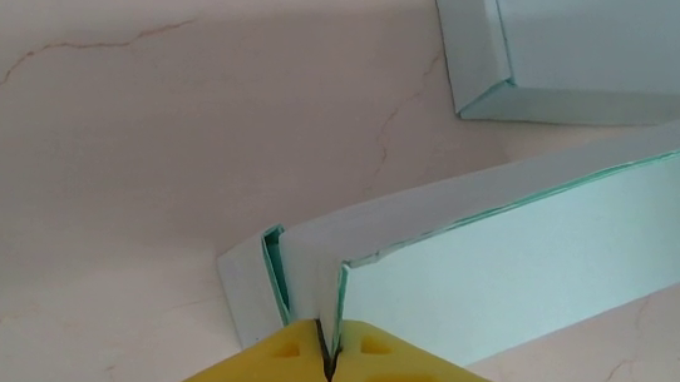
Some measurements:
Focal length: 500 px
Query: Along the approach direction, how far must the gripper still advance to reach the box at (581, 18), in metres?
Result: It's 0.177 metres.
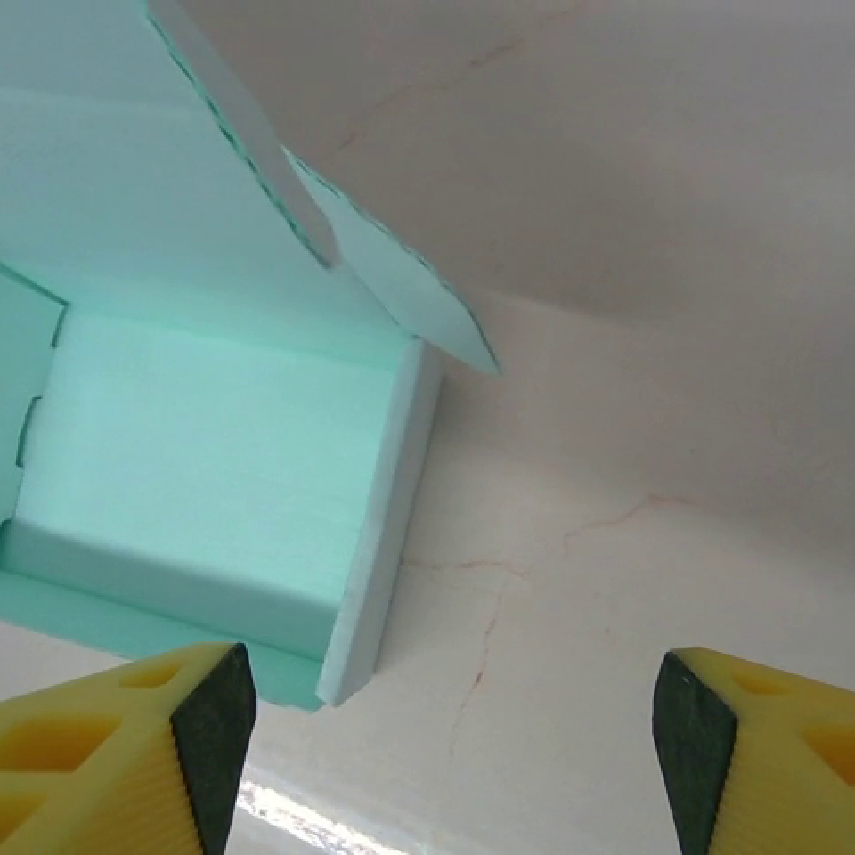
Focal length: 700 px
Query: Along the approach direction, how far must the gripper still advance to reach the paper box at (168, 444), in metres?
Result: It's 0.145 metres.
